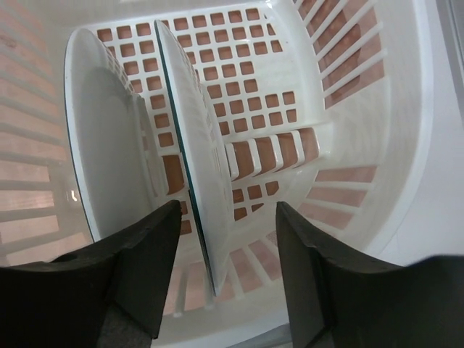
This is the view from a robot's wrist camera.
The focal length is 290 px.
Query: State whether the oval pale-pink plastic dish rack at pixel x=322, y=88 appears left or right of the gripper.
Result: right
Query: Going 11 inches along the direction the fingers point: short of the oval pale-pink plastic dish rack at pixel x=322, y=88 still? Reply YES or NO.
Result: NO.
